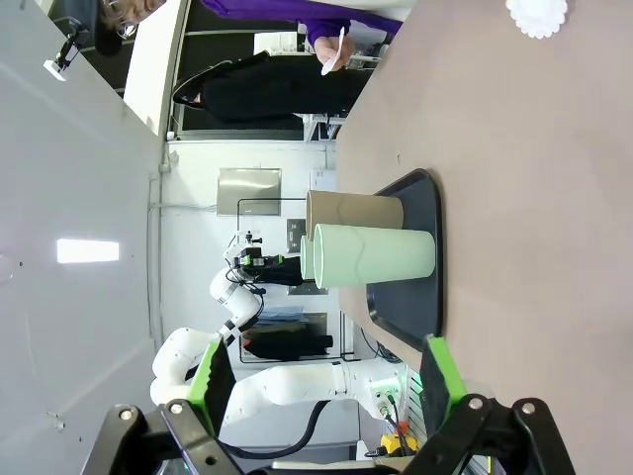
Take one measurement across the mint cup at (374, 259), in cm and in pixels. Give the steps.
True span ≈ 7.2 cm
Opposite edges: (374, 228), (374, 282)
Apparent span = 282 - 228 = 54 px
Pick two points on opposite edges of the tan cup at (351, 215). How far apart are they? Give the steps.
True span ≈ 16.0 cm
Opposite edges: (307, 215), (403, 215)
Apparent span = 403 - 307 = 96 px
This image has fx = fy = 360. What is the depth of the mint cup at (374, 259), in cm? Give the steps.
Depth = focal length × true span / apparent span = 360 × 7.2 / 54 = 48.0 cm
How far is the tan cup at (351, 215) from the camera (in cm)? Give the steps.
Depth = focal length × true span / apparent span = 360 × 16.0 / 96 = 60.0 cm
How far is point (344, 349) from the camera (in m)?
4.26
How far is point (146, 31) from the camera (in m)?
4.03
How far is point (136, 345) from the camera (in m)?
3.41
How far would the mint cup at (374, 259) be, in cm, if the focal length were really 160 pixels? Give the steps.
Depth = focal length × true span / apparent span = 160 × 7.2 / 54 = 21.3 cm
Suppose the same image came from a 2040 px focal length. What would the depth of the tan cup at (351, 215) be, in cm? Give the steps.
Depth = focal length × true span / apparent span = 2040 × 16.0 / 96 = 340.0 cm
